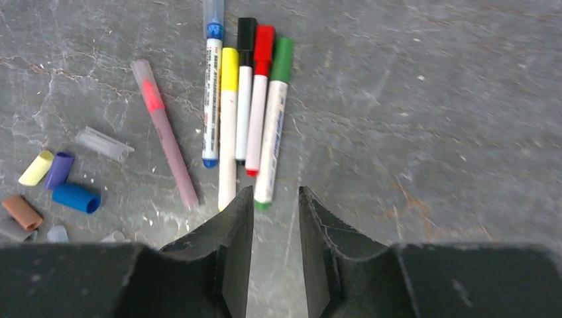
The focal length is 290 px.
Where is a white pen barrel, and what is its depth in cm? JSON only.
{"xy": [244, 72], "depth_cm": 20.2}
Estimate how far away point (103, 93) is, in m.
0.228
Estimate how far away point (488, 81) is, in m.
0.192
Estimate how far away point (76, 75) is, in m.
0.229
